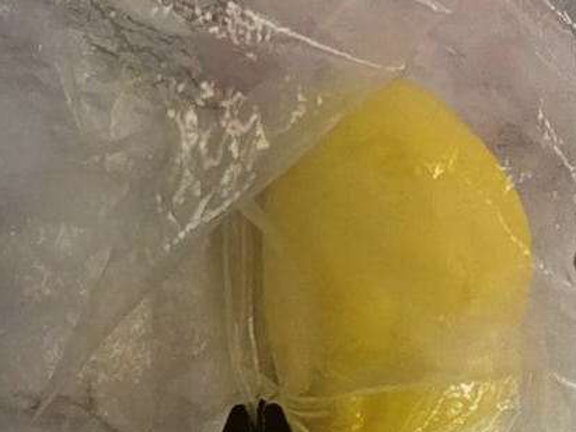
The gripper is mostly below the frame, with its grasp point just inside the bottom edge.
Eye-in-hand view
gripper pushed 0.4 inches where it points... still short of the lemon at pixel [398, 237]? (Y/N)
=> Y
Which way should I jog the tool to line it up with the lemon at pixel [398, 237], left or right?
=> right
Looking at the wrist camera feed, what's the up/down separation between the lemon at pixel [398, 237] and the gripper's pointing line?
=> up 1.3 inches
